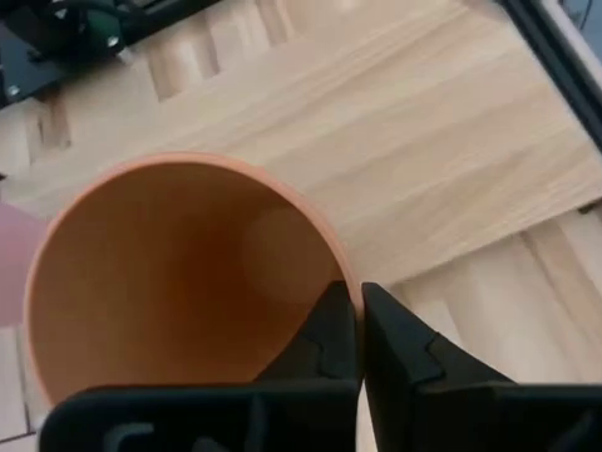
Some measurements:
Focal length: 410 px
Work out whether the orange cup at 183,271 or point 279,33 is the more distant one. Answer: Farther: point 279,33
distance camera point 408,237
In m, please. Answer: Somewhere near 0.25 metres.
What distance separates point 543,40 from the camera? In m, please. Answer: Its depth is about 0.28 metres.
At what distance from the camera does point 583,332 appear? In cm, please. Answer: Looks like 25 centimetres.
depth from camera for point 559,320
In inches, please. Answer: The camera is 10 inches from point 559,320.
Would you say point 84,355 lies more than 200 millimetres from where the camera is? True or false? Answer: False.
